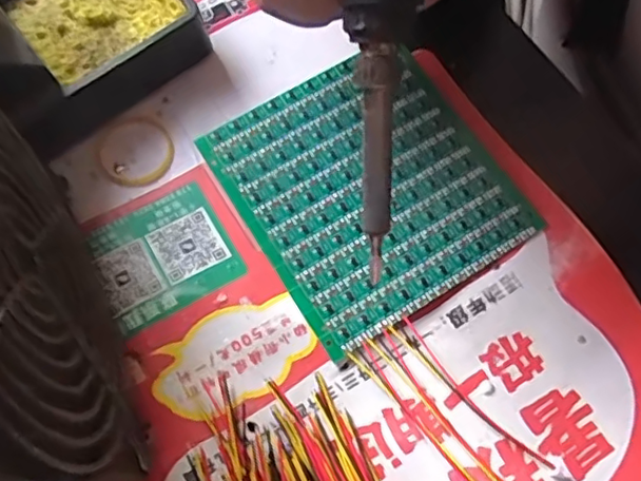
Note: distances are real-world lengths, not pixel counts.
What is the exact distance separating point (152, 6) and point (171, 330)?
13.0 centimetres

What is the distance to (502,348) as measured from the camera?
0.222 m

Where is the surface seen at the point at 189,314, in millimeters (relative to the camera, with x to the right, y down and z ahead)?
(-47, 27, 225)

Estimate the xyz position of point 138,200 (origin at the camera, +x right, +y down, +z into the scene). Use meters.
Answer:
(-0.070, -0.015, 0.243)

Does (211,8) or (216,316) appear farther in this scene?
(211,8)

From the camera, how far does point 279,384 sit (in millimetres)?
217

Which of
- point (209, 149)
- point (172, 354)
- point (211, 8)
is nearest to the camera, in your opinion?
point (172, 354)

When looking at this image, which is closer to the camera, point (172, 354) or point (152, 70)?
point (172, 354)

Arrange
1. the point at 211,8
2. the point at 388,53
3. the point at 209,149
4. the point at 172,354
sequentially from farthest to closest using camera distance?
the point at 211,8
the point at 209,149
the point at 172,354
the point at 388,53

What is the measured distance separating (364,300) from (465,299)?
37mm

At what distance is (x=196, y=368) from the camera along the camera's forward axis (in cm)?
21.8

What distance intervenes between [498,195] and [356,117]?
6.2cm

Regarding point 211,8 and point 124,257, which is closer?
point 124,257

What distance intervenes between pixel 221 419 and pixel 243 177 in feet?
0.290

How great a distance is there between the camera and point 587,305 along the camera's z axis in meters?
0.226

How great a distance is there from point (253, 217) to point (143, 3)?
0.100 metres

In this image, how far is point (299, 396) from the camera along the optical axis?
216mm

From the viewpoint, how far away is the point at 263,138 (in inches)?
9.62

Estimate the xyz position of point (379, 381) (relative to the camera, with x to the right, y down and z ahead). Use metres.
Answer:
(0.020, 0.048, 0.216)

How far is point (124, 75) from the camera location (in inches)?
9.53

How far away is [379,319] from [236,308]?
0.051 m

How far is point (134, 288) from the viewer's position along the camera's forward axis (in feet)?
0.746

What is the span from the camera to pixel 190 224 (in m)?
0.240
